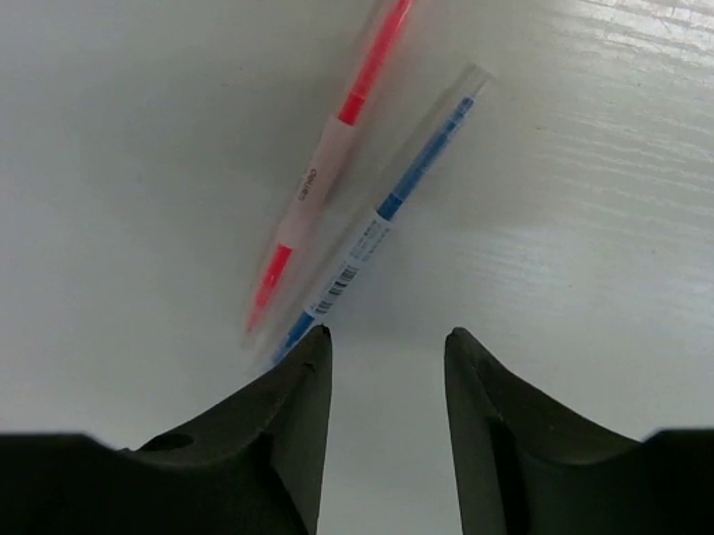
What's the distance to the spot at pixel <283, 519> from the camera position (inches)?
3.2 inches
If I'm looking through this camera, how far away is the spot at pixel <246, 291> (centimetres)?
20.9 centimetres
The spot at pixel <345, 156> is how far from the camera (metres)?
0.174 metres
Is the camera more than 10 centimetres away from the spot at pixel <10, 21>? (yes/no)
yes
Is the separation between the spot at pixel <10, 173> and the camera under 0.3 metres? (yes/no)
yes
